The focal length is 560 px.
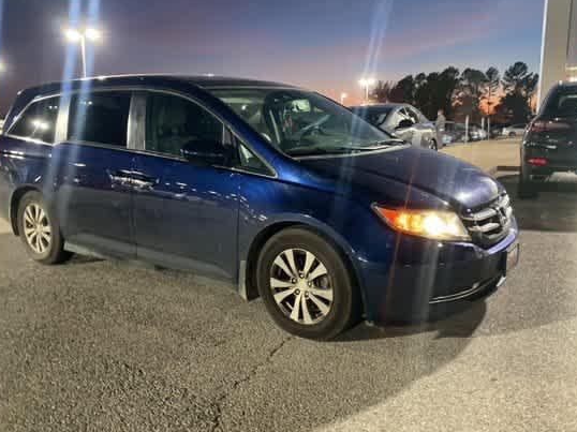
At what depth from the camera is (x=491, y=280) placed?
353cm

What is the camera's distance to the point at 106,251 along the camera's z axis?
15.1ft

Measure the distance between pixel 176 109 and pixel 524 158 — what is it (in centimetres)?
590

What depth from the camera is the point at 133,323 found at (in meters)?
3.87

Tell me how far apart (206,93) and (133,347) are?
72.9 inches

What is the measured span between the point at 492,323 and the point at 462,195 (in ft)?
3.16

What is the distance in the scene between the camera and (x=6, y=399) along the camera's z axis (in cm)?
283

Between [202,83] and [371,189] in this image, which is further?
[202,83]

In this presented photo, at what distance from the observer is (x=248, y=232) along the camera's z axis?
3.63 meters

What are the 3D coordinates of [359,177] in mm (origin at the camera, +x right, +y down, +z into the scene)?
(443, -240, 3470)

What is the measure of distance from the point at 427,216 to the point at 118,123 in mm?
2589

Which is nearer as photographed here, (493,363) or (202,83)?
(493,363)

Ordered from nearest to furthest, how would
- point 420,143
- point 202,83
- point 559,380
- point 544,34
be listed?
point 559,380 → point 202,83 → point 420,143 → point 544,34

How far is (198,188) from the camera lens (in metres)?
3.85

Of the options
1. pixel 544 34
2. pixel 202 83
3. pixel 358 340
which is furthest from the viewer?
pixel 544 34

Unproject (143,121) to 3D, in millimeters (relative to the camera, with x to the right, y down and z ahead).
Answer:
(-1127, -732, 4316)

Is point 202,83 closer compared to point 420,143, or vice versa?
point 202,83

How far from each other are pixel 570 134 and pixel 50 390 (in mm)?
7336

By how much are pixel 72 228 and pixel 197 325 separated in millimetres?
1725

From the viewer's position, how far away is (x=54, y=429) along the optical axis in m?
2.56

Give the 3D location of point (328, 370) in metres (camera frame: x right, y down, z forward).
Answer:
(0.23, 0.88, 3.17)

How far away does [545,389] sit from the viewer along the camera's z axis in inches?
115

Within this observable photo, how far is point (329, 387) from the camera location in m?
2.97
